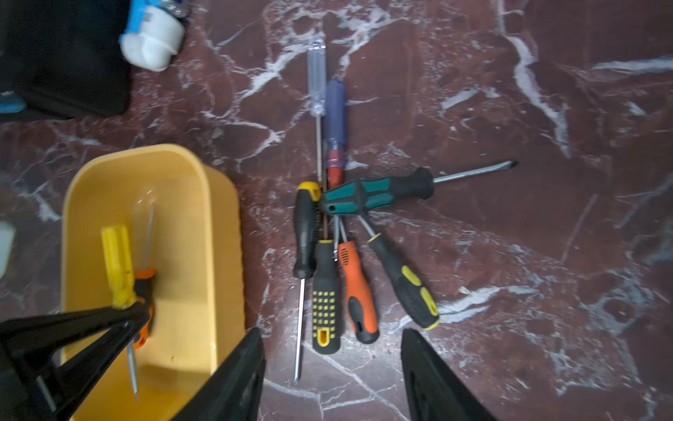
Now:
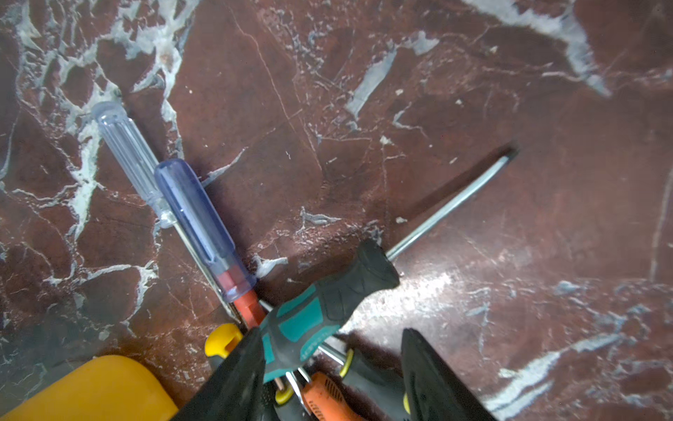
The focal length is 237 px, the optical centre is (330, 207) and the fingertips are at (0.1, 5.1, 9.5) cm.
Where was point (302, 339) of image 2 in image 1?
[372, 193]
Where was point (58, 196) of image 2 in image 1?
[248, 70]
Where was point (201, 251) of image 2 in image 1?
[327, 134]
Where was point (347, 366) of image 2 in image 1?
[375, 237]
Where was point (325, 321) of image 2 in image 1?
[388, 190]
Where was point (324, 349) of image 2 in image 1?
[365, 222]
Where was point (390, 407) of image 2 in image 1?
[392, 267]
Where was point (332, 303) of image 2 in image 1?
[395, 184]
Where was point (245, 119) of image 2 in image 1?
[385, 84]
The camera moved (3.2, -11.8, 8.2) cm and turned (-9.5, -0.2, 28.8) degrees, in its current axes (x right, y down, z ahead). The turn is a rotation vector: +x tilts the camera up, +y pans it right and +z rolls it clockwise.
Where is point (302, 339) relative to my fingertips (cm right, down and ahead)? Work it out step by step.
In image 1: (372, 193)
Lens distortion: small
With the camera's turn undone = (372, 193) rotated by (9.5, 0.2, -28.8) degrees = (352, 135)
Disparity in y = 135 - 339 = -204 px
Pixels from centre = 135 - 207 = -72 px
Depth = (focal length × move down - pixels from centre × move ahead) / disparity = (237 × (-11.8) - (-72) × 8.2) / (-204) = (-2796.6 - (-590.4)) / (-204) = -2206.2 / (-204) = 10.8 cm
Right of the camera ≈ -1.3 cm
Down from the camera ≈ 5.6 cm
From the fingertips = (right, down, depth) - fingertips = (-1.3, 5.6, 10.8) - (0.1, 5.1, 9.5) = (-1.4, 0.5, 1.3) cm
Between the fingers? maybe
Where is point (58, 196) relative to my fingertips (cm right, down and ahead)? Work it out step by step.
In image 1: (248, 70)
Lens distortion: small, but non-square pixels can throw off triangulation
Estimated depth ≈ 16.9 cm
Right of the camera = (x - centre x) × depth / focal length = (58 - 330) × 16.9 / 237 = -19.4 cm
Down from the camera = (y - centre y) × depth / focal length = (196 - 207) × 16.9 / 237 = -0.8 cm
From the fingertips = (right, down, depth) - fingertips = (-19.4, -0.8, 16.9) - (0.1, 5.1, 9.5) = (-19.5, -5.9, 7.4) cm
Between the fingers? no
